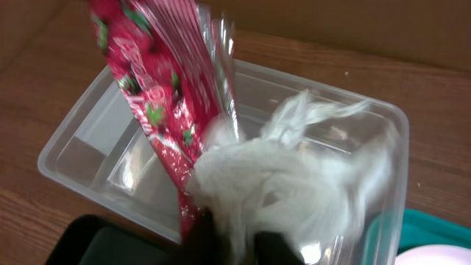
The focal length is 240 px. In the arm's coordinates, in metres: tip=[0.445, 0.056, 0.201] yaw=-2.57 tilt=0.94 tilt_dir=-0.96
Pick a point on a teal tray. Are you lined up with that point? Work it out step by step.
Teal tray: pixel (427, 230)
Spot straight below the gripper: (244, 243)
Offset right in the picture ≈ 0.206 m
Offset up in the picture ≈ 0.013 m
Picture right, in the arm's axes = (cos(yaw), sin(yaw)) = (cos(-2.57), sin(-2.57)) = (-0.841, -0.541)
Picture up, in the arm's axes = (-sin(yaw), cos(yaw)) = (0.541, -0.841)
Move = offset right * picture right + offset up * picture up = 0.206 * (-0.841, -0.541) + 0.013 * (0.541, -0.841) = (-0.166, -0.122) m
Target = tip + move = (0.445, 0.056) + (-0.166, -0.122) = (0.279, -0.066) m
Length of the move = sqrt((-0.166)^2 + (-0.122)^2) = 0.206 m
Lined up (within 0.02 m)? 0.206 >= 0.02, so no
